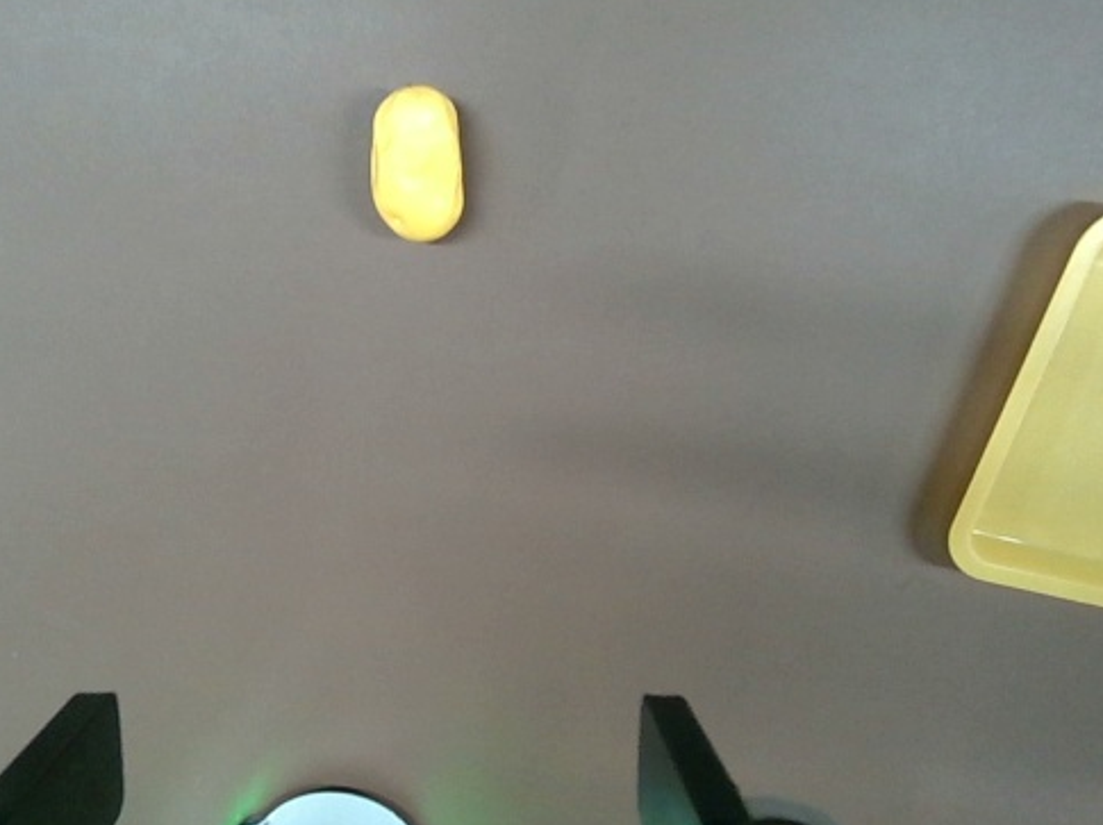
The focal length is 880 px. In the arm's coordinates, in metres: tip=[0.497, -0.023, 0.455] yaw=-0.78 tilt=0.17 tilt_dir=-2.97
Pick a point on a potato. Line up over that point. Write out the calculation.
Potato: at (415, 162)
Spot straight below the gripper: (486, 364)
Offset right in the image ≈ -0.037 m
Offset up in the image ≈ 0.130 m
Image right, in the arm's axes = (cos(yaw), sin(yaw)) = (cos(-0.78), sin(-0.78)) = (0.711, -0.703)
Image up, in the arm's axes = (-sin(yaw), cos(yaw)) = (0.703, 0.711)
Move = offset right × image right + offset up × image up = -0.037 × (0.711, -0.703) + 0.130 × (0.703, 0.711) = (0.065, 0.118) m
Goal = tip + move = (0.497, -0.023) + (0.065, 0.118) = (0.562, 0.095) m
Distance to move = √(0.065² + 0.118²) = 0.135 m
Lined up before the move (within 0.02 m)? 0.135 ≥ 0.02, so no
